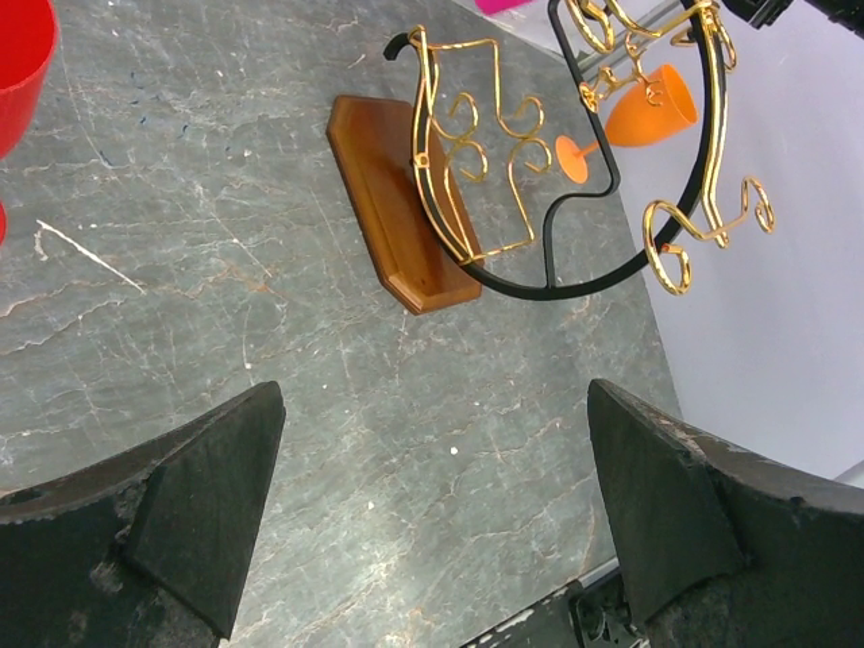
Measured from the fingertips, the red cup at 24,54 is 20 cm away.
